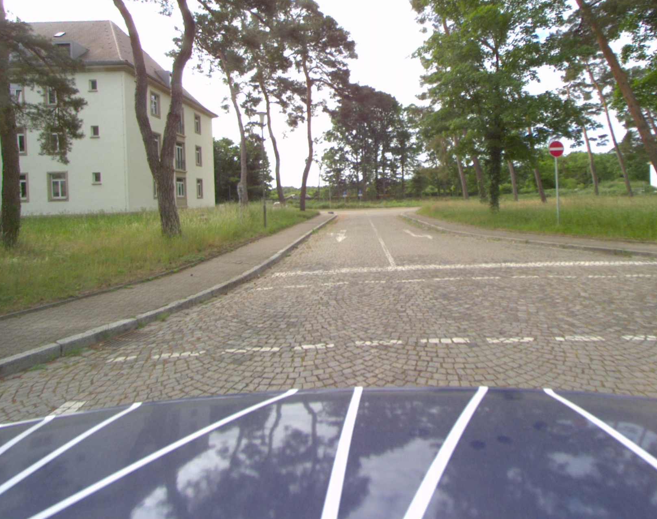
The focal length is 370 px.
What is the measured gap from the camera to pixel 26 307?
6293mm

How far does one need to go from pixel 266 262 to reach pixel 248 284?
1.91 metres

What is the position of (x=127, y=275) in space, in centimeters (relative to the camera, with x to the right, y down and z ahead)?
(-421, 27, 835)

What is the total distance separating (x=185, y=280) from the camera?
8413 mm

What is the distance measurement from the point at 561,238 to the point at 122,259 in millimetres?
13052

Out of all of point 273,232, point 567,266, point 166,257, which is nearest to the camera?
point 567,266

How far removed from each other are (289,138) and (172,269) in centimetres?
3019

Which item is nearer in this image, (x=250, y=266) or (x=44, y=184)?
(x=250, y=266)

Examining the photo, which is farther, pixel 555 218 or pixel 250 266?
pixel 555 218

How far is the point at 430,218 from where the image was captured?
25.5 m

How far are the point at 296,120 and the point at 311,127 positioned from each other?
5536mm

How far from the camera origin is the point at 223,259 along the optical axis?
10742mm

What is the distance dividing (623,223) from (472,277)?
6.75m

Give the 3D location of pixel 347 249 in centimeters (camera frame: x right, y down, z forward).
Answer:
(68, -39, 1240)

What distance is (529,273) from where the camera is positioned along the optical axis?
25.7 feet

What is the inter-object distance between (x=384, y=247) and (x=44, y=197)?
28.6 m

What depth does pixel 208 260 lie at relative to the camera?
10.3 metres

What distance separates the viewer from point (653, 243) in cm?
961

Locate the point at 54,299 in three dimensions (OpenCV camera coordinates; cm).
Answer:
(-452, 60, 673)

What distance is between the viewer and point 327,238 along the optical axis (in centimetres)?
1604

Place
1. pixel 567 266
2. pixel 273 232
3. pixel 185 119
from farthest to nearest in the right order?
pixel 185 119, pixel 273 232, pixel 567 266

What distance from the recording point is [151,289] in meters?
7.67

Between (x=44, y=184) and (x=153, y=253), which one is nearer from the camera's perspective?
(x=153, y=253)
